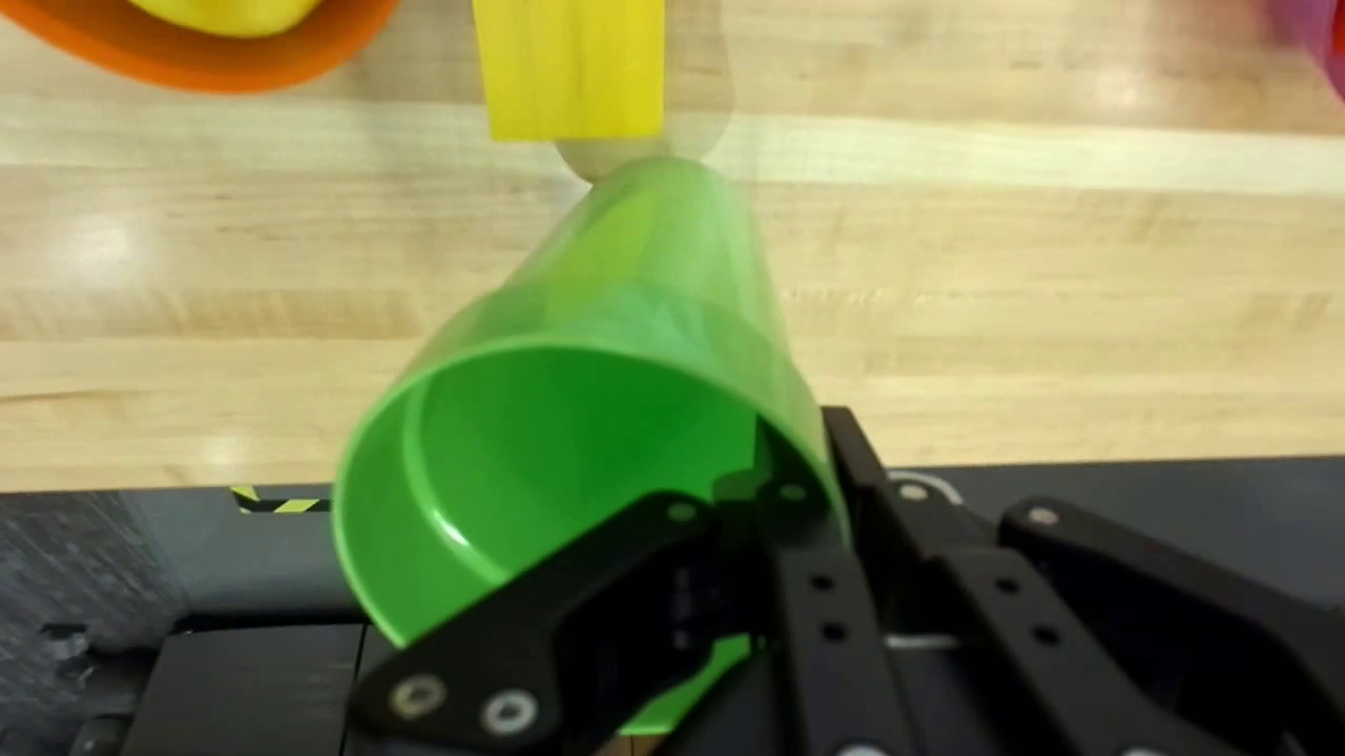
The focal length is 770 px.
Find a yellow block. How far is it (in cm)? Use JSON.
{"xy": [577, 67], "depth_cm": 21.0}
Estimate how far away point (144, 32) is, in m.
0.188
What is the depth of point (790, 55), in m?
0.263
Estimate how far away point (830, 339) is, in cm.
35.6
